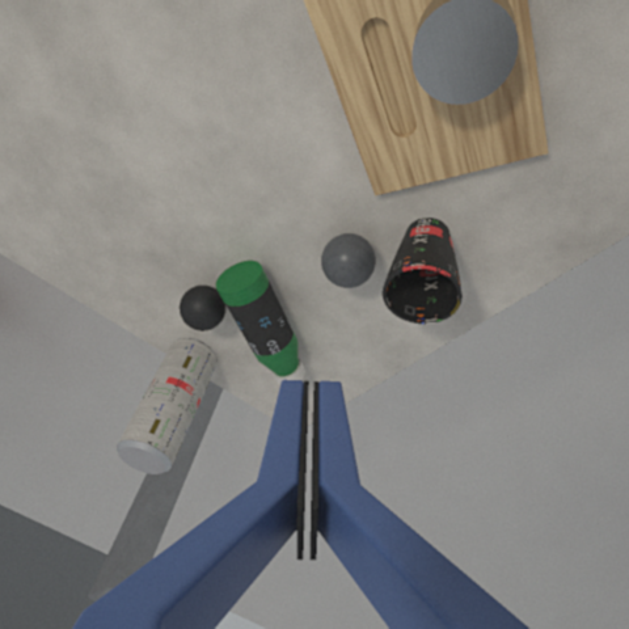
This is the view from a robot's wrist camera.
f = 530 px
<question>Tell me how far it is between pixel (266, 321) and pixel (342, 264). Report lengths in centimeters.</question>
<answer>10</answer>
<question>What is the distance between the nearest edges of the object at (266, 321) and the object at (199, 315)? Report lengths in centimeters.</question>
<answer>1</answer>
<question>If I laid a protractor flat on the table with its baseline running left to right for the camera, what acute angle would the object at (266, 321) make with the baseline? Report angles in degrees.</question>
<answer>71</answer>
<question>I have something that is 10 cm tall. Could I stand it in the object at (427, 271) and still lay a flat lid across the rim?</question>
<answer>No</answer>
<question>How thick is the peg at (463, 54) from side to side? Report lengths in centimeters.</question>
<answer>5</answer>
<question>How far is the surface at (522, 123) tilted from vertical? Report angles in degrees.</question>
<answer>90</answer>
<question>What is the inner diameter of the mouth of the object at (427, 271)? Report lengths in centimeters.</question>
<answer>5</answer>
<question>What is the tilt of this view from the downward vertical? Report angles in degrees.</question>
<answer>46</answer>
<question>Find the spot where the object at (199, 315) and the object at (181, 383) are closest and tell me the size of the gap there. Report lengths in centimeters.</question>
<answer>5</answer>
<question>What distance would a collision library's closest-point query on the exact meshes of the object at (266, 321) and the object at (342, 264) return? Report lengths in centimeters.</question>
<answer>6</answer>
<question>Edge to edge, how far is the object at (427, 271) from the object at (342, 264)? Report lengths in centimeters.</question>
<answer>2</answer>
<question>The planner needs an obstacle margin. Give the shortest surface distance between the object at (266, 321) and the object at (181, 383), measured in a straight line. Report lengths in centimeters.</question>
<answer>7</answer>
